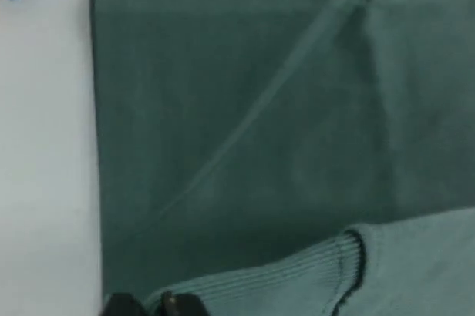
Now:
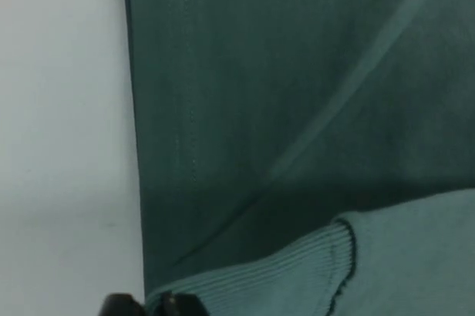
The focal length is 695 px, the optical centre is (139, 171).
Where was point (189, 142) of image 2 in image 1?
[135, 151]
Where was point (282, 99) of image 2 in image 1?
[204, 121]
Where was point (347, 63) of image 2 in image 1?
[249, 98]
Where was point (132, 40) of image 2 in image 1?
[95, 75]
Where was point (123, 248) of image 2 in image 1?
[81, 230]
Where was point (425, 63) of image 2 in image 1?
[302, 101]
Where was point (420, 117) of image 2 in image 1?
[299, 138]
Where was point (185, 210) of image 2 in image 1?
[130, 201]
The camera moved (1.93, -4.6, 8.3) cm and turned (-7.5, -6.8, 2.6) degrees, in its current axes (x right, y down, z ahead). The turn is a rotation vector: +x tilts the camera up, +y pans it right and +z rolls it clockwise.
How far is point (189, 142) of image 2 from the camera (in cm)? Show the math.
Same point in image 1: (135, 151)
Lens distortion: small
Without the rotation = (135, 151) rotated by (7.5, 6.8, -2.6) degrees = (215, 57)
Parallax in y = 57 - 142 = -85 px
Pixels from centre = 57 - 171 = -114 px
Depth = (focal length × move down - pixels from centre × move ahead) / parallax = (695 × (-4.6) - (-114) × 8.3) / (-85) = (-3197 - (-946.2)) / (-85) = -2250.8 / (-85) = 26.5 cm
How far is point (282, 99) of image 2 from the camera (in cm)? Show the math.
Same point in image 1: (204, 121)
Lens distortion: small
Without the rotation = (204, 121) rotated by (7.5, 6.8, -2.6) degrees = (286, 21)
Parallax in y = 21 - 99 = -78 px
Pixels from centre = 21 - 171 = -150 px
Depth = (focal length × move down - pixels from centre × move ahead) / parallax = (695 × (-4.6) - (-150) × 8.3) / (-78) = (-3197 - (-1245)) / (-78) = -1952 / (-78) = 25.0 cm
